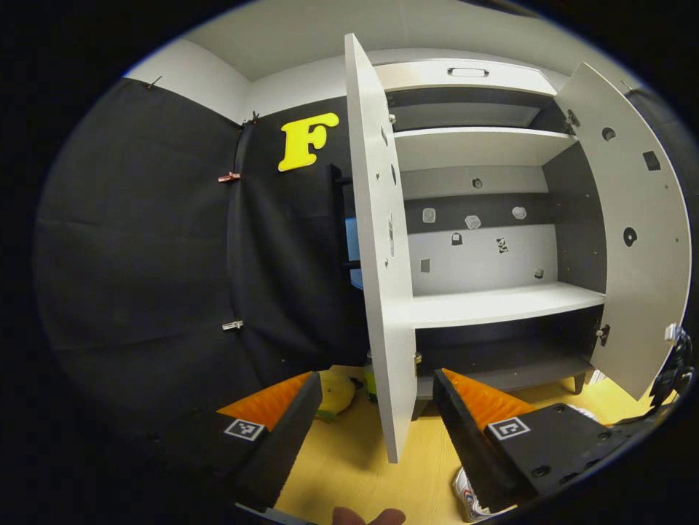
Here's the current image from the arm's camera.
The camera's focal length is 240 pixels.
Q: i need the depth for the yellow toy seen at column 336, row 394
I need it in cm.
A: 56.1 centimeters
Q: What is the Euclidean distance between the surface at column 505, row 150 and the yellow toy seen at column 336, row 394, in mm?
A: 908 millimeters
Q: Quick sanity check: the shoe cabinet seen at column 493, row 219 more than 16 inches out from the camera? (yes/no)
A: yes
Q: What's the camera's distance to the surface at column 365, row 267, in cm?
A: 19.9 centimeters
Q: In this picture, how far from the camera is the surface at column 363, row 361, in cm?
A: 88.4 centimeters
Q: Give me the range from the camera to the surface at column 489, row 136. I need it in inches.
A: 15.7 inches
